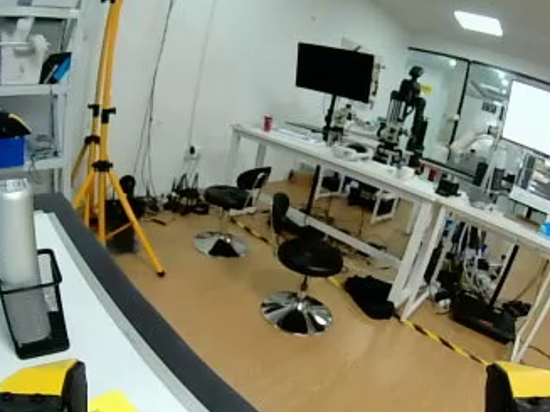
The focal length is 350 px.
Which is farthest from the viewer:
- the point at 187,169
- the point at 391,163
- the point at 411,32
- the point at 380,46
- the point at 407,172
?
the point at 411,32

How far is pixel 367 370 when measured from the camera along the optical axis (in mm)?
1447

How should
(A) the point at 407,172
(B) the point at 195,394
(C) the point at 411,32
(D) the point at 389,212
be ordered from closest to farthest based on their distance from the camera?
(B) the point at 195,394 < (A) the point at 407,172 < (D) the point at 389,212 < (C) the point at 411,32

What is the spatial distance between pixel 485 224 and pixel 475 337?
30.69 inches

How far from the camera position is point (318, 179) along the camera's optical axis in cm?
326.6

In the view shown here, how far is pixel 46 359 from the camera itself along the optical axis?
0.32 m

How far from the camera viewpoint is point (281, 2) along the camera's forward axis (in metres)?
3.18

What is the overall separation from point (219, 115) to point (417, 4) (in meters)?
3.12

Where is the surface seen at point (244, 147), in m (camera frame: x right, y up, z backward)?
(-0.293, 0.567, -3.385)

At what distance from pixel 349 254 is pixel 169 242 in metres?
1.32

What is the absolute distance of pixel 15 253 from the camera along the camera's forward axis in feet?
0.94

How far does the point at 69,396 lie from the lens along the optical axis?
0.239ft

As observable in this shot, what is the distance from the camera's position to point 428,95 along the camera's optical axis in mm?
5392

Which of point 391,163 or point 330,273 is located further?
point 391,163

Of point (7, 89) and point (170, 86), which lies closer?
point (7, 89)

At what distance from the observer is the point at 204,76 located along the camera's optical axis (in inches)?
112.57

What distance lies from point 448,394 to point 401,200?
287.9 centimetres

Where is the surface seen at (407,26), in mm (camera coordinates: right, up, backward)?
(2156, 2977, -5011)

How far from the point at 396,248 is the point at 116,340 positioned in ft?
9.23

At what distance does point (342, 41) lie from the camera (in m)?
4.07

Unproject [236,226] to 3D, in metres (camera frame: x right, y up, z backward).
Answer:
(-0.300, -0.156, -2.738)

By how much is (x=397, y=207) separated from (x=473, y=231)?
1464mm

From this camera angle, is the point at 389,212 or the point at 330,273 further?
the point at 389,212
